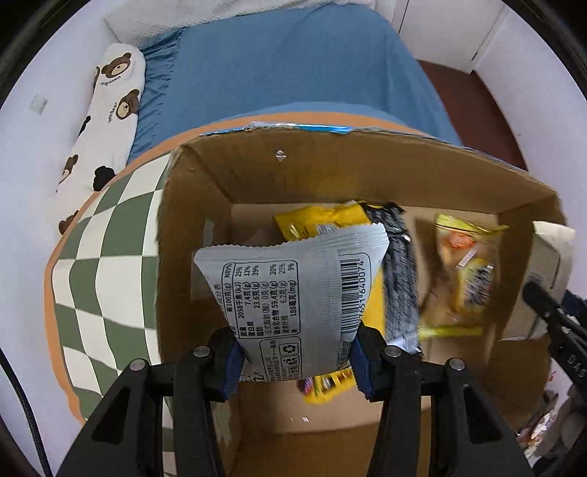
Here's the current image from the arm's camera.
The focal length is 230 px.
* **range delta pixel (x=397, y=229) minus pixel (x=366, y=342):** 8.0 cm
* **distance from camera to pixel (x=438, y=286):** 17.2 cm
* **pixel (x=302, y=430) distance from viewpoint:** 17.7 cm
